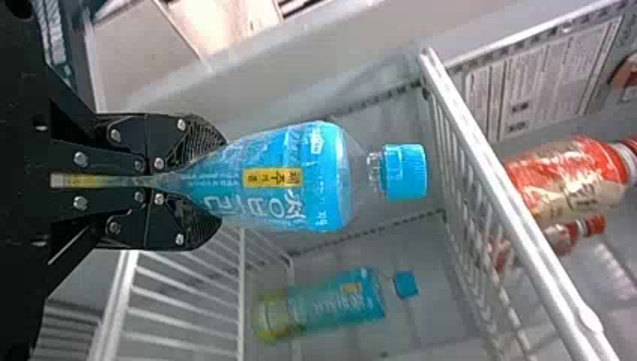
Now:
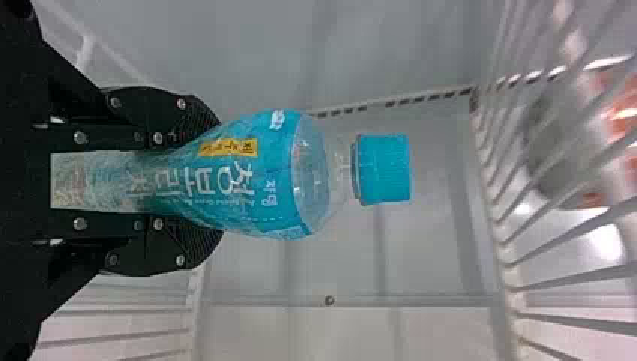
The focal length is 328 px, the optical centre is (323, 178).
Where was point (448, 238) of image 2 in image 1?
[450, 301]
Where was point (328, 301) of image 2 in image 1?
[384, 355]
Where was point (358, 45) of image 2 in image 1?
[376, 202]
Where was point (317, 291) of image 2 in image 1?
[376, 351]
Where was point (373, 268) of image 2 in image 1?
[408, 329]
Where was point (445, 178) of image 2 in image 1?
[439, 263]
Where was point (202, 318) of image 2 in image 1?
out of view
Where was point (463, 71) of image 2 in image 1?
[434, 203]
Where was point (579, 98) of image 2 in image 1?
[471, 237]
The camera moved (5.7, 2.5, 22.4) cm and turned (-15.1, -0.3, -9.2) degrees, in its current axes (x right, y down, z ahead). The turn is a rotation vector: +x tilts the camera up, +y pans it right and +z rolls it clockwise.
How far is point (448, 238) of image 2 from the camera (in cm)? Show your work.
Same point in image 1: (450, 301)
Lens distortion: small
Corrected for the turn = (450, 301) rotated by (15.1, 0.3, 9.2) degrees = (430, 227)
Parallax in x = 430 - 448 = -18 px
Pixels from centre = 430 - 323 = 107 px
Depth = (focal length * move right - pixels from centre * move ahead) / parallax = (328 * 5.7 - 107 * 22.4) / (-18) = (1869.6 - 2396.8) / (-18) = -527.2 / (-18) = 29.3 cm
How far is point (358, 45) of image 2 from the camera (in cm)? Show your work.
Same point in image 1: (376, 202)
Lens distortion: small
Corrected for the turn = (376, 202) rotated by (15.1, 0.3, 9.2) degrees = (381, 124)
Parallax in y = 124 - 45 = 79 px
Pixels from centre = 124 - 178 = -54 px
Depth = (focal length * move down - pixels from centre * move ahead) / parallax = (328 * 2.5 - (-54) * 22.4) / 79 = (820 - (-1209.6)) / 79 = 2029.6 / 79 = 25.7 cm
